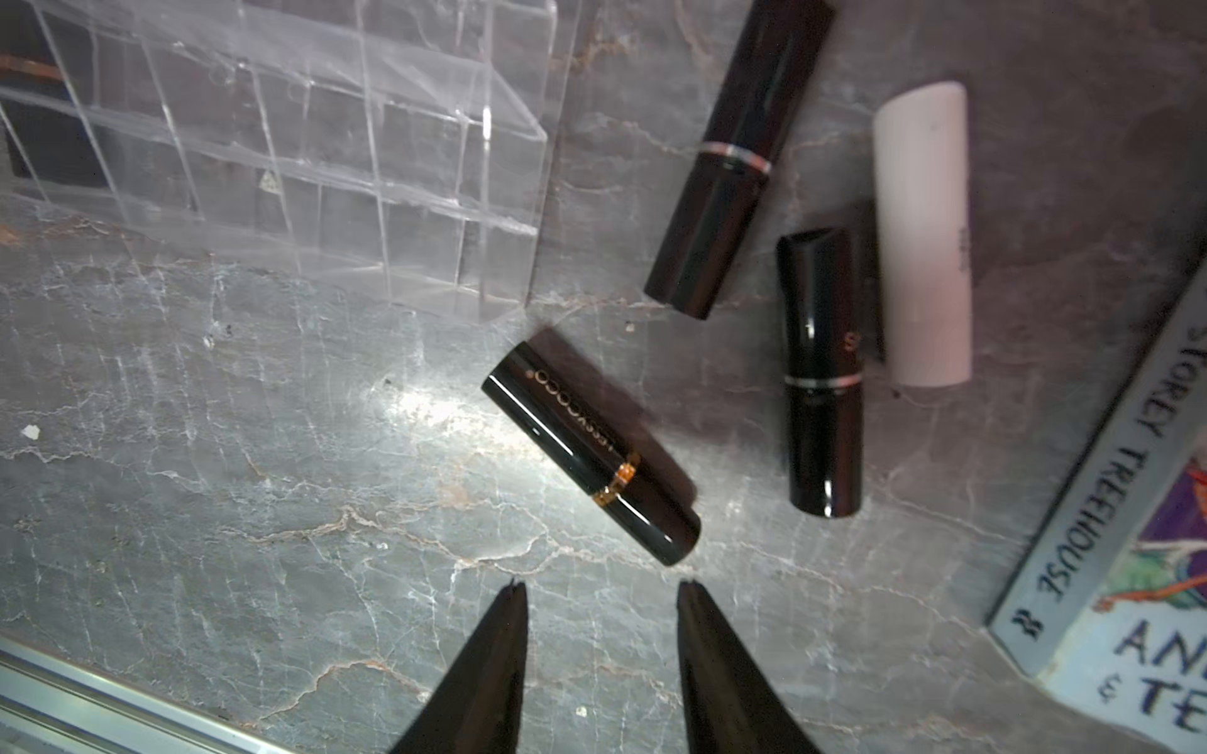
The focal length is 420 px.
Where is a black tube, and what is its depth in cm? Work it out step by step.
Position in the image: (786, 27)
Edge pixels: (703, 138), (773, 164)
Span in the image = sqrt((773 - 703)^2 + (164 - 138)^2) = 75 px
Actual span: about 1.8 cm
Depth = focal length * actual span / span in the image = 420 * 1.8 / 75 = 10.1 cm
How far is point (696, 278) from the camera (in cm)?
11.3
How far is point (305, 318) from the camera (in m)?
0.150
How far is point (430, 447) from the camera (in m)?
0.155
